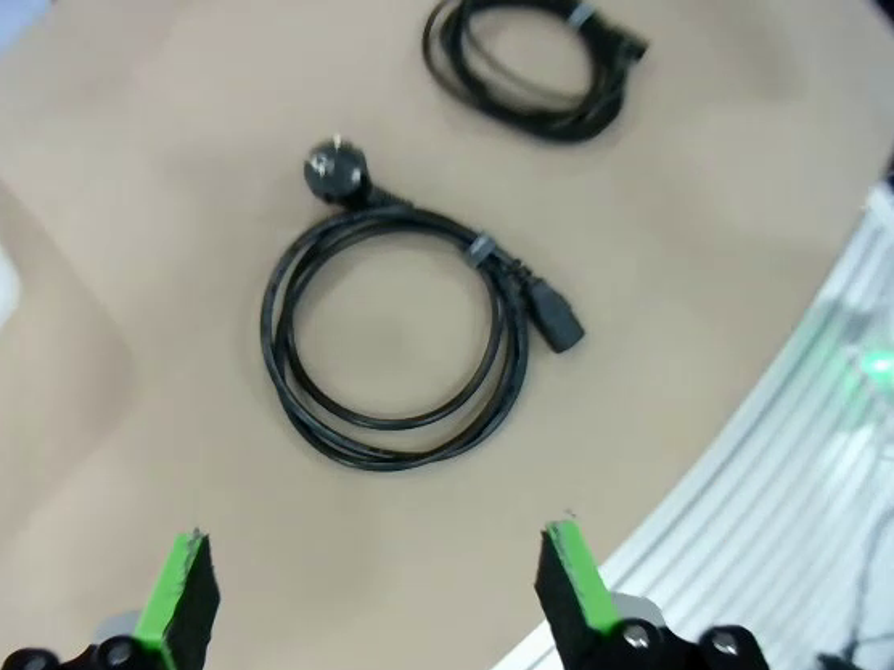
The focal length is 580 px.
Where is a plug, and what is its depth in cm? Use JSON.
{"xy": [552, 317], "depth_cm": 32.9}
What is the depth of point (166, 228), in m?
0.345
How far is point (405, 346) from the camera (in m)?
0.346
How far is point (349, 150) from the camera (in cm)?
31.2
